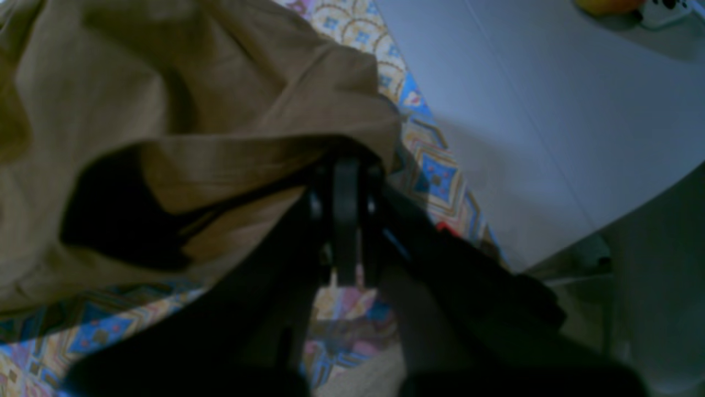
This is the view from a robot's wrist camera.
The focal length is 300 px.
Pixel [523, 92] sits 10 inches from the camera.
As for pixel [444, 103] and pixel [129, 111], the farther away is pixel [444, 103].
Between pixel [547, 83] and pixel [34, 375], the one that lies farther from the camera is pixel [547, 83].
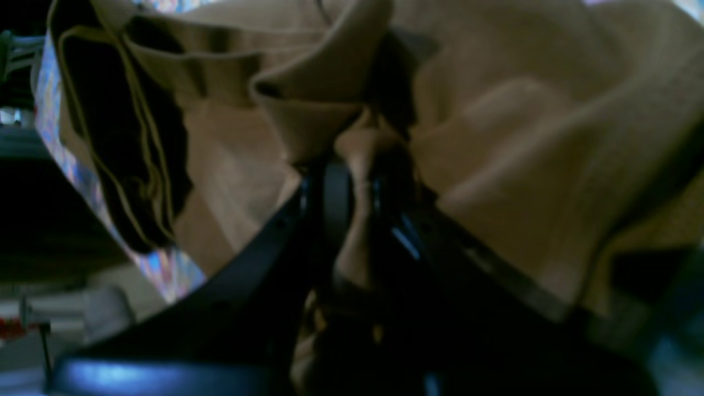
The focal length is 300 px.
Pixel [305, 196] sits 4 inches from the camera.
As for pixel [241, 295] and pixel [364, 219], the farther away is pixel [364, 219].
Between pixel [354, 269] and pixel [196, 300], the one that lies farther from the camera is pixel [354, 269].
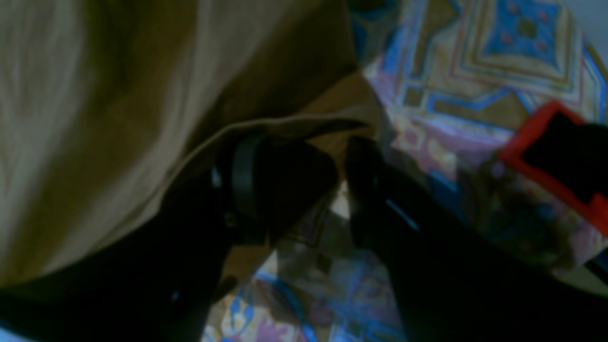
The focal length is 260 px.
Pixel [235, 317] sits 4 inches from the camera.
